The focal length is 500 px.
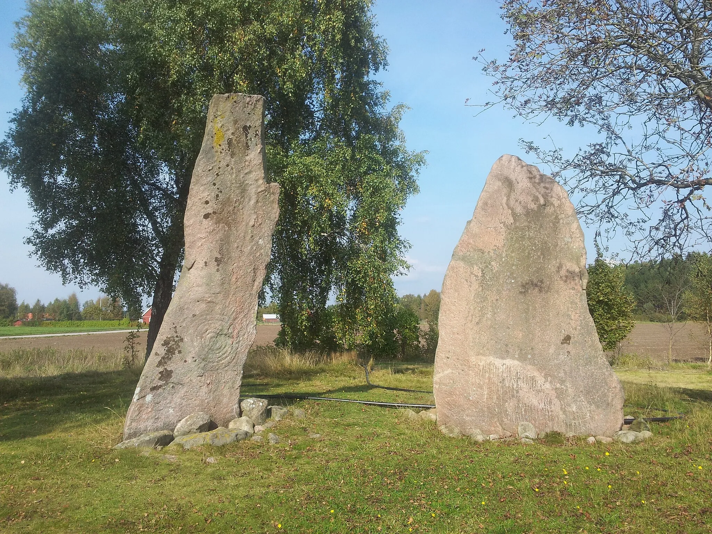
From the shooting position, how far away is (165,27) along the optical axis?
44.8 feet

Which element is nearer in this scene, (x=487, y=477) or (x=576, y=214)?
(x=487, y=477)

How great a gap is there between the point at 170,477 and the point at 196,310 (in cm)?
252

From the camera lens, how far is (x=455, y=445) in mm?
6867

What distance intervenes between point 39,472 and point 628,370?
17.3m

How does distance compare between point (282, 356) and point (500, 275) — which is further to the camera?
point (282, 356)

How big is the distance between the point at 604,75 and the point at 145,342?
114 feet

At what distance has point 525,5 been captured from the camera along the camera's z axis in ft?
28.7

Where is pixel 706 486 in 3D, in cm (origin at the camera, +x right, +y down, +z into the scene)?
(369, 231, 529)

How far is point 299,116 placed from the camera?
1551cm

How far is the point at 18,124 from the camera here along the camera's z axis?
13.8 m

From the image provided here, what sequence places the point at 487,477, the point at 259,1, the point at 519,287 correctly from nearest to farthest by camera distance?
the point at 487,477, the point at 519,287, the point at 259,1

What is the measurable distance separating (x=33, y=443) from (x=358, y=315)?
900cm

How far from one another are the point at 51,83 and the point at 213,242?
31.7 feet

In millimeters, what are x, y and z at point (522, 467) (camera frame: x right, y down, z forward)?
(1981, 2378, 5973)

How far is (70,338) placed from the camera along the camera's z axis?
125 ft

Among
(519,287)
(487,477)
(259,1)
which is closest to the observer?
(487,477)

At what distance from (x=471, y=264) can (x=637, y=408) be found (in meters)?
4.70

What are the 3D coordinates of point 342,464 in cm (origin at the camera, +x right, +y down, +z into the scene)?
(-17, 242, 614)

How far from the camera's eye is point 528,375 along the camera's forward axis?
23.4 feet

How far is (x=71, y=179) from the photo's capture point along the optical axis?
1414cm

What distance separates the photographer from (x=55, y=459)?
6223 millimetres
